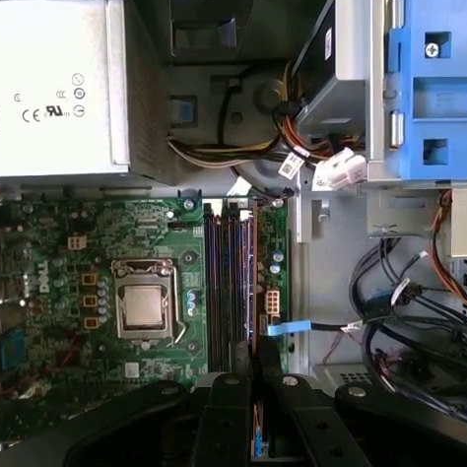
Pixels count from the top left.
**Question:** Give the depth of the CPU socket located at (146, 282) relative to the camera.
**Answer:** Depth: 31.9cm.

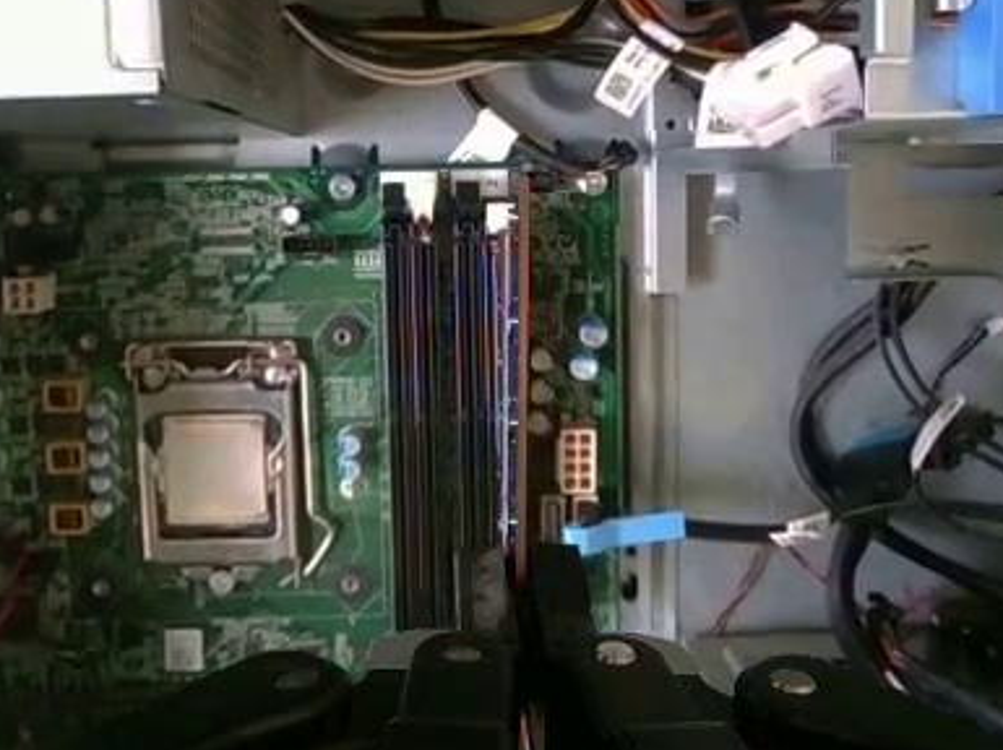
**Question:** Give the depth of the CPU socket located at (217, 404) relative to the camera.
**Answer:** Depth: 30.1cm.

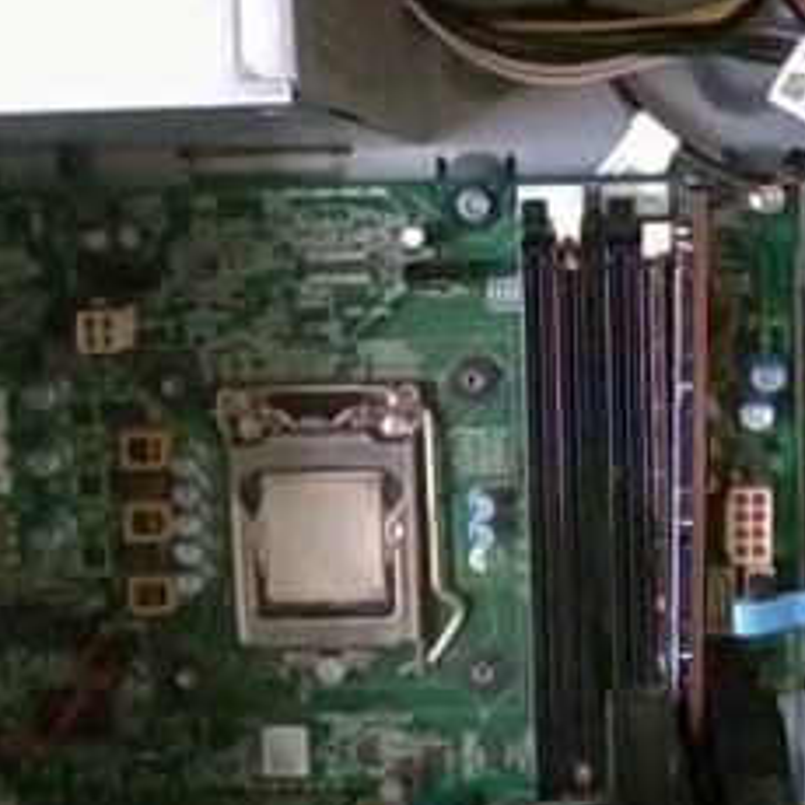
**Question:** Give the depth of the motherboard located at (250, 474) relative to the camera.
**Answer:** Depth: 34.2cm.

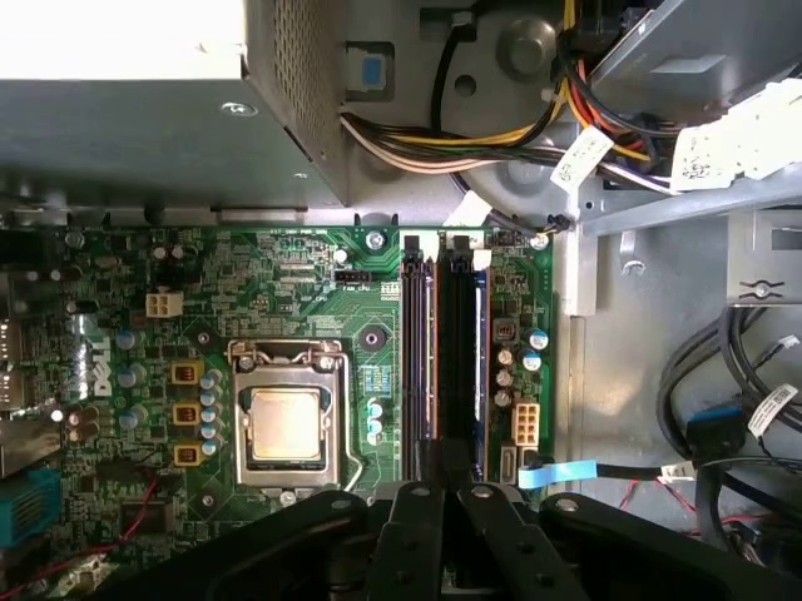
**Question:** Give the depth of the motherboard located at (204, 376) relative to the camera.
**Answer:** Depth: 21.5cm.

